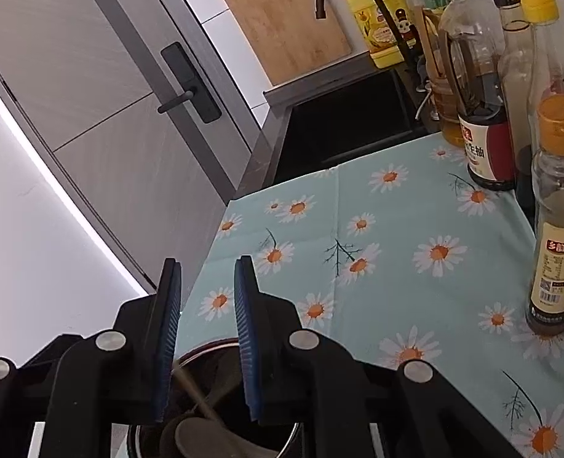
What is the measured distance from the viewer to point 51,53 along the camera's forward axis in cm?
104.5

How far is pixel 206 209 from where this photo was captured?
4.632 ft

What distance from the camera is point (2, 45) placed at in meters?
1.017

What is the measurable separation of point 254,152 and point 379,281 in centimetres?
54.0

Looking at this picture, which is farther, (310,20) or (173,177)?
(173,177)

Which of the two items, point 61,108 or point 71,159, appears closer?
point 61,108

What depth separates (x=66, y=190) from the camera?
143.5cm

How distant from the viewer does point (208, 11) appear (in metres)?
0.919

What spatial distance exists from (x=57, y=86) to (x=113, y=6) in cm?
40.7

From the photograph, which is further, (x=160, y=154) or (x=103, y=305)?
(x=103, y=305)

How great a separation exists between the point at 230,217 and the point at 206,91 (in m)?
0.597

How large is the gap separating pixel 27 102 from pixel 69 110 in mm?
212

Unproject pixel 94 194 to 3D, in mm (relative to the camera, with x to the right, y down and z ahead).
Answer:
(-783, -133, 1445)

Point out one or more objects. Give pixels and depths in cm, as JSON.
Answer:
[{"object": "grey spoon", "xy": [203, 442], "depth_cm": 19.8}, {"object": "thin wooden stick", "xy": [209, 412], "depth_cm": 21.5}]

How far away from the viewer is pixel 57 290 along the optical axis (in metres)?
1.365

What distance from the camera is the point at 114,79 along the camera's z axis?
1104 millimetres

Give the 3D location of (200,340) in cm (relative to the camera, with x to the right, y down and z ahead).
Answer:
(-9.8, 14.3, 46.0)

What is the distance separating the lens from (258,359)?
3.23 inches
